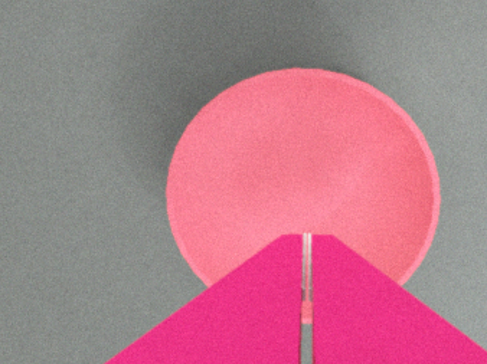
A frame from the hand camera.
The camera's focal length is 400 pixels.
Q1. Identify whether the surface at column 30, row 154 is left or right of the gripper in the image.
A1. Pretty sure it's left.

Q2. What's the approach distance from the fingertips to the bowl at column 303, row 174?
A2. Around 7.9 cm to go.

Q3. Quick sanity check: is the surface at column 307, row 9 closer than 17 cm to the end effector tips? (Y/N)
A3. Y

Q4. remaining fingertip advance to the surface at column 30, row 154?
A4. 8.4 cm.

